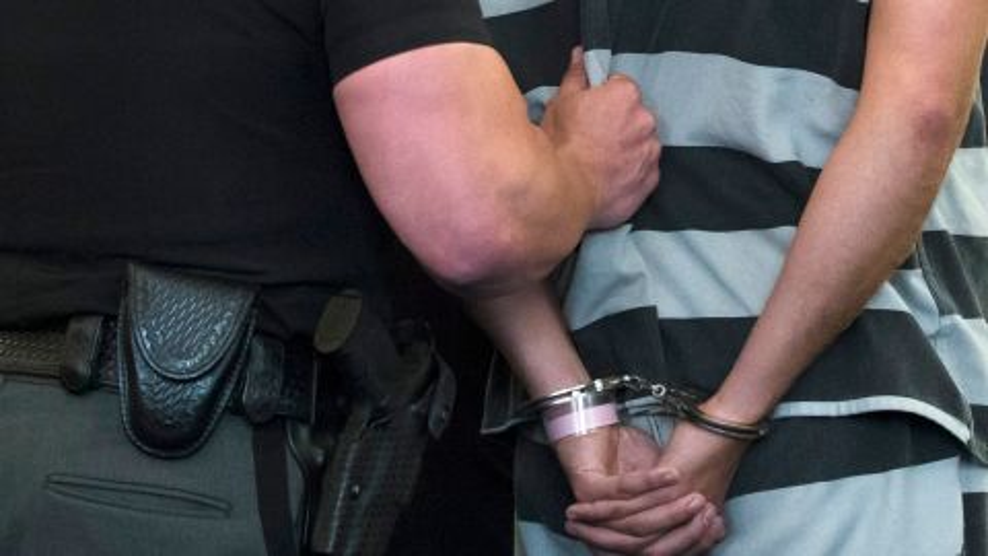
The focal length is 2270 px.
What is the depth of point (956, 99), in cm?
162.1
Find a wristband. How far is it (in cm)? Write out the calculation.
Pixel: (579, 421)
Opposite edges: (546, 431), (616, 410)
Span in the image = √((616 − 546)² + (431 − 410)²) = 73 px
Real span ≈ 5.5 cm
Distance = focal length × real span / span in the image = 2270 × 5.5 / 73 = 171.0 cm
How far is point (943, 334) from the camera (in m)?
1.70
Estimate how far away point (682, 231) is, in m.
1.70
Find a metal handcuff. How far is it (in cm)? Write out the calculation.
Pixel: (657, 400)
Opposite edges: (521, 406), (766, 423)
Span in the image = √((766 − 521)² + (423 − 406)²) = 246 px
Real span ≈ 18.4 cm
Distance = focal length × real span / span in the image = 2270 × 18.4 / 246 = 169.8 cm
